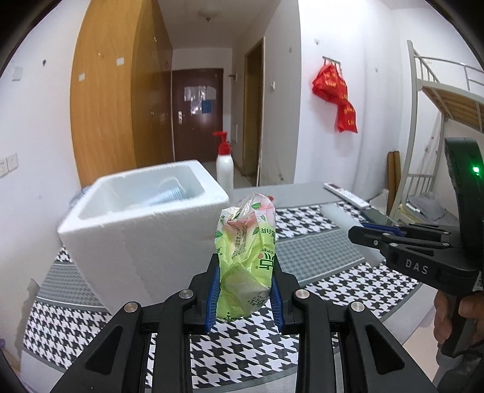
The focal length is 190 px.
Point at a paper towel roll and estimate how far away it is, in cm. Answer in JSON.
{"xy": [331, 210], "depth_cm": 21.5}
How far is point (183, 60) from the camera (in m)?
2.67
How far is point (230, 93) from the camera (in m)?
3.27
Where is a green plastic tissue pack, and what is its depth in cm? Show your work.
Location: (246, 228)
Edge pixels: (218, 256), (274, 256)
Span in the image = 274 - 218 = 56 px
Real span ≈ 3.3 cm
Distance from the camera = focal length · real span / span in the image = 190 · 3.3 / 56 = 11.2 cm
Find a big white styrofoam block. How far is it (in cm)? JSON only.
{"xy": [140, 254], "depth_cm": 15.2}
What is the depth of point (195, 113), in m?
3.30
